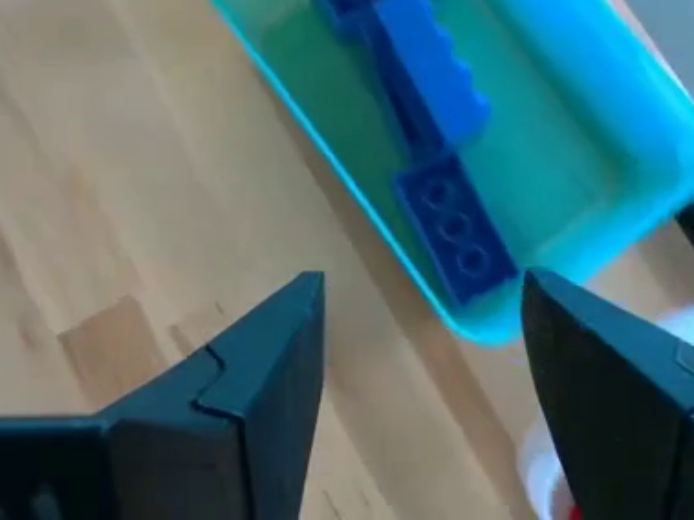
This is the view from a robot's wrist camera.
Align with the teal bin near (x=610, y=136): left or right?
right

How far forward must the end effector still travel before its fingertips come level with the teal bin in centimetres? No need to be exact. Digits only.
18

